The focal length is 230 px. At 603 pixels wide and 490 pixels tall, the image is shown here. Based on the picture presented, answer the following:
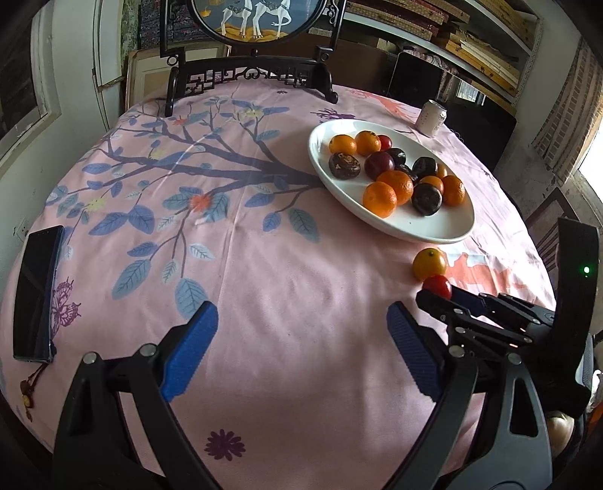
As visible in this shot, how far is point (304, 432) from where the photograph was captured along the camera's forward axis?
11.8cm

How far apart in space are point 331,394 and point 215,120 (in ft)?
1.350

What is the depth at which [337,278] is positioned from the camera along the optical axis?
201 millimetres

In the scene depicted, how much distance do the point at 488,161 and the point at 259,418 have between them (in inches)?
69.74

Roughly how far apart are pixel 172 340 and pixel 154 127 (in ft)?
1.312

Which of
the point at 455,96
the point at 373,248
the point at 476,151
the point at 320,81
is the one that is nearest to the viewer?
the point at 373,248

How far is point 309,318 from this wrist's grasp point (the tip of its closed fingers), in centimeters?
5.3

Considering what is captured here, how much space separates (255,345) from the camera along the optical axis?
153 millimetres

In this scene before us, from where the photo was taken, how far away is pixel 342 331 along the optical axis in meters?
0.172

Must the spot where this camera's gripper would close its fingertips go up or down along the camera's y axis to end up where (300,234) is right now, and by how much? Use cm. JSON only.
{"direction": "up", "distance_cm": 4.0}

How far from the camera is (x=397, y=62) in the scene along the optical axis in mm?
836

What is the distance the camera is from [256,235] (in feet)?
0.699

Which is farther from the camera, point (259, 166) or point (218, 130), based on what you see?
point (218, 130)

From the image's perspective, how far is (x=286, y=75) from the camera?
0.454 metres

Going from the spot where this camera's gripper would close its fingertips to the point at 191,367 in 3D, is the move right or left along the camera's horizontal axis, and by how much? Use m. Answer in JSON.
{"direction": "left", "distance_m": 0.046}

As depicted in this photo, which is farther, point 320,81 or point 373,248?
point 320,81

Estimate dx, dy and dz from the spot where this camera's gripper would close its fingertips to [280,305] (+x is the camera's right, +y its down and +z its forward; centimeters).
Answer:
(-1.6, 1.8, 4.6)

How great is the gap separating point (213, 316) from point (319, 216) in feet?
0.528

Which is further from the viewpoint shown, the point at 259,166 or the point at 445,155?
the point at 445,155

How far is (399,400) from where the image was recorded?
0.456 ft

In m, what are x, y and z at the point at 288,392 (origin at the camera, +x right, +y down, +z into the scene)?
(-0.009, 0.107, 0.136)

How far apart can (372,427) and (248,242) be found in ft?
0.617

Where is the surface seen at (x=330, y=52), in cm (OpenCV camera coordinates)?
(7.0, -46.0, 43.0)

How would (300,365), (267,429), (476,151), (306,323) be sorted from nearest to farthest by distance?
1. (267,429)
2. (300,365)
3. (306,323)
4. (476,151)

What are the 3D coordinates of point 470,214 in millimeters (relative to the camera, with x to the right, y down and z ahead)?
(235, -35, 259)

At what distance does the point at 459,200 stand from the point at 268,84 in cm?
51.6

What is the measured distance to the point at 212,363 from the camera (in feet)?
0.454
